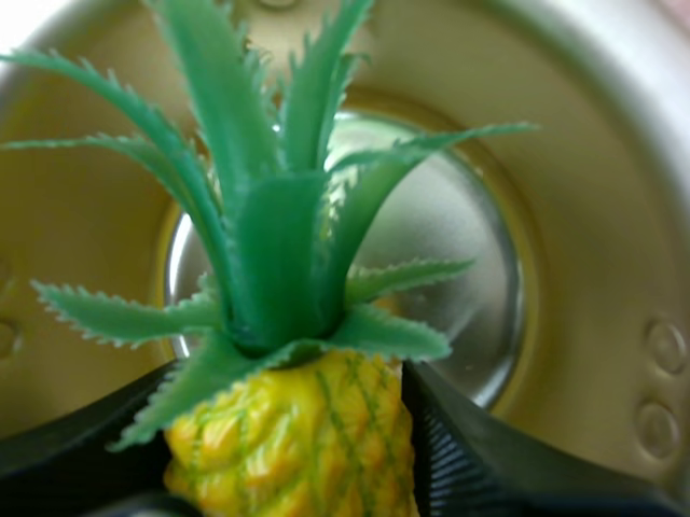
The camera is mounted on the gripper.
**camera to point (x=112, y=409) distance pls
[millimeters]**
about 80 mm

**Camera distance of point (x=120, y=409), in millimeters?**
about 80 mm

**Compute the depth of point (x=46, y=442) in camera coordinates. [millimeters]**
about 68 mm

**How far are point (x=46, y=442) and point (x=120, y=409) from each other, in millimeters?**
about 13 mm

